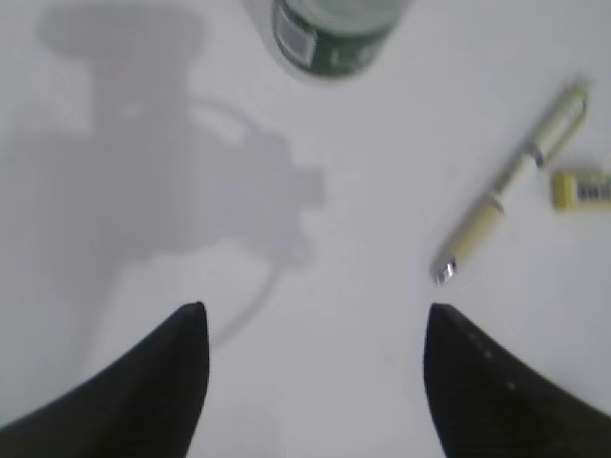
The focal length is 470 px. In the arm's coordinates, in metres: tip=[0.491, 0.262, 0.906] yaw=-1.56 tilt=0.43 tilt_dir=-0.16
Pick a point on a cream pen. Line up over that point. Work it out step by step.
Cream pen: pixel (511, 182)
Where the gripper would land: (292, 291)
Error right in the picture: about 0.117 m
Error up in the picture: about 0.060 m
Picture right, in the arm's axes = (cos(yaw), sin(yaw)) = (cos(-1.56), sin(-1.56)) = (0.011, -1.000)
Picture up, in the arm's axes = (-sin(yaw), cos(yaw)) = (1.000, 0.011)
Move = error right * picture right + error up * picture up = 0.117 * (0.011, -1.000) + 0.060 * (1.000, 0.011) = (0.061, -0.116) m
Target = tip + move = (0.491, 0.262) + (0.061, -0.116) = (0.552, 0.146) m
Distance to move = sqrt(0.061^2 + (-0.116)^2) = 0.131 m
Lined up before moving (within 0.02 m)? 0.131 >= 0.02, so no
